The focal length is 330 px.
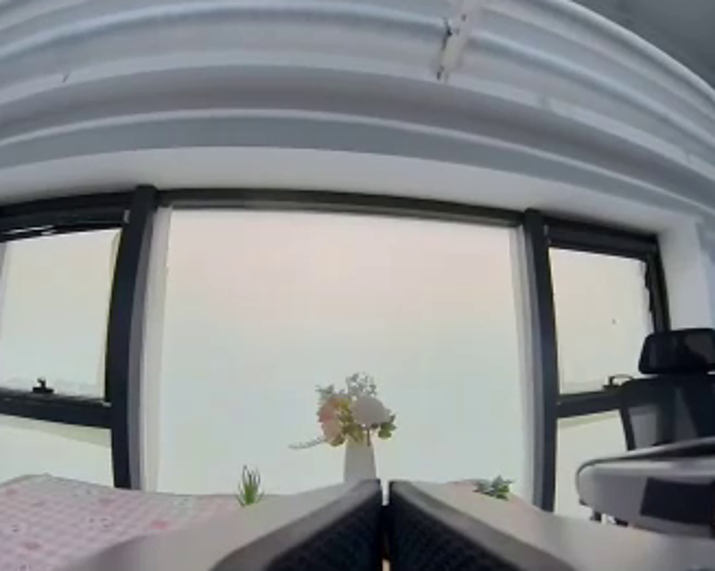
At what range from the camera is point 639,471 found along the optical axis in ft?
0.36

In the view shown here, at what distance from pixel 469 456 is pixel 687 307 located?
1.44 metres

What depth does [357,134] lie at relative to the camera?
109.9 cm

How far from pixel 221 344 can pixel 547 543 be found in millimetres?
1310

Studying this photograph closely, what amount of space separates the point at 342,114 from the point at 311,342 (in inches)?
33.04

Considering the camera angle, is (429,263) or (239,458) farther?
(429,263)

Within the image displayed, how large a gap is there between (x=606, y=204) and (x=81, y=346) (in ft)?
7.72

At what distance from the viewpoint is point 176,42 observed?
81.3 cm

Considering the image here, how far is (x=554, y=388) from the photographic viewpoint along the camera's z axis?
1.23 metres

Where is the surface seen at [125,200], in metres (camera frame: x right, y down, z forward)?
(-0.977, -0.374, 1.252)

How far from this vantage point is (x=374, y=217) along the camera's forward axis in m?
1.40

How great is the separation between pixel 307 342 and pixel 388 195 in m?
0.69

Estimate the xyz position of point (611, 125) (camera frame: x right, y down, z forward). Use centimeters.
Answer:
(103.4, -69.4, 109.9)

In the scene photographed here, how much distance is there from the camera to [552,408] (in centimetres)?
120.2

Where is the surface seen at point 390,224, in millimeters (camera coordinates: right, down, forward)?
(138, -264, 1406)

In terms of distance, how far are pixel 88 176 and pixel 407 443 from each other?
1.66m

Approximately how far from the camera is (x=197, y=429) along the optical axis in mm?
1137

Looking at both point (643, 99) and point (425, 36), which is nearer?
point (425, 36)

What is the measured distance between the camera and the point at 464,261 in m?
1.40

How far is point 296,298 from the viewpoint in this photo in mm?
1292

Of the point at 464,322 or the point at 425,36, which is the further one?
the point at 464,322
